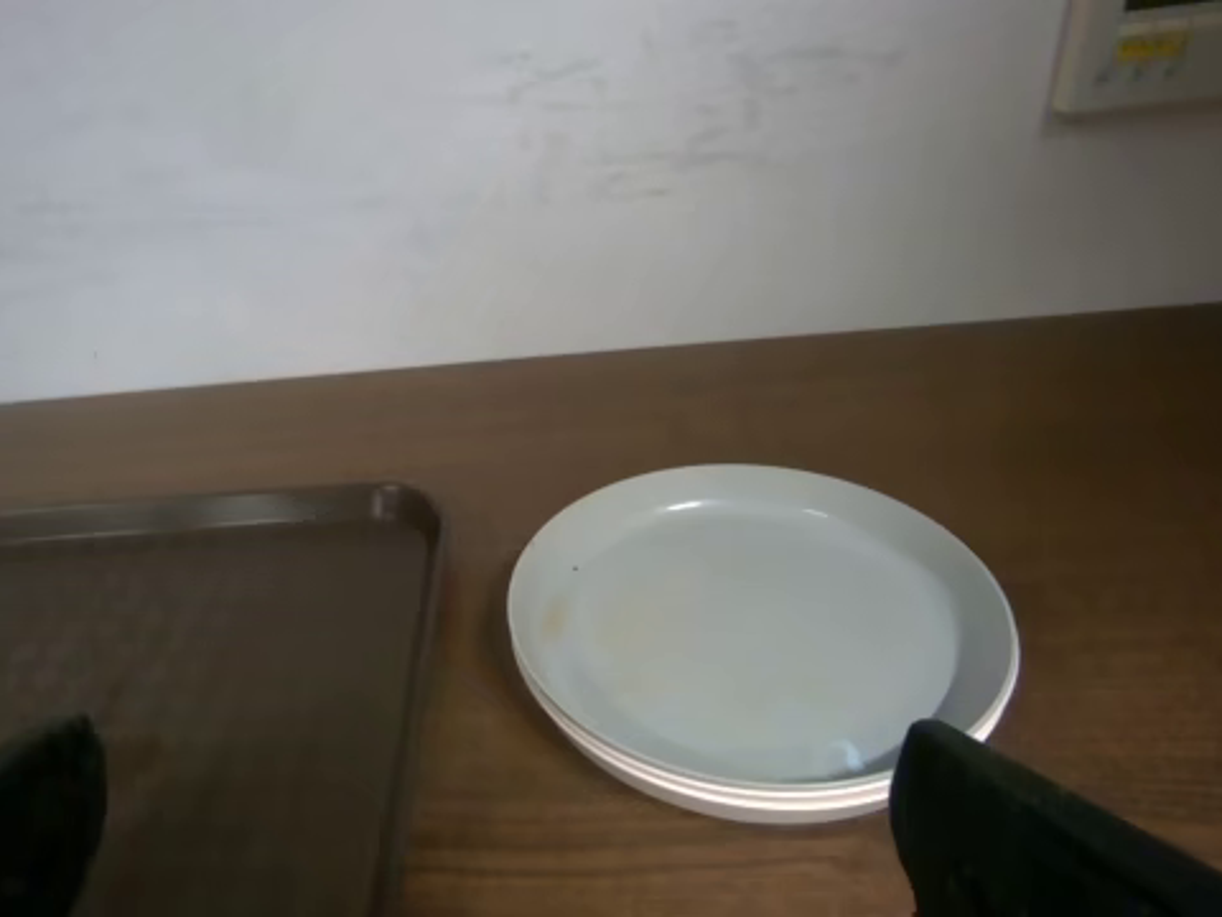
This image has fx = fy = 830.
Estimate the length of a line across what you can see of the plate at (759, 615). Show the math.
Real size ≈ 18.4 cm
Edges: (511, 599), (1016, 664)
Apparent size = sqrt((1016 - 511)^2 + (664 - 599)^2) = 509 px
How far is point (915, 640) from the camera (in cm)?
31.7
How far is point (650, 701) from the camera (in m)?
0.307
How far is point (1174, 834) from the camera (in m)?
0.249
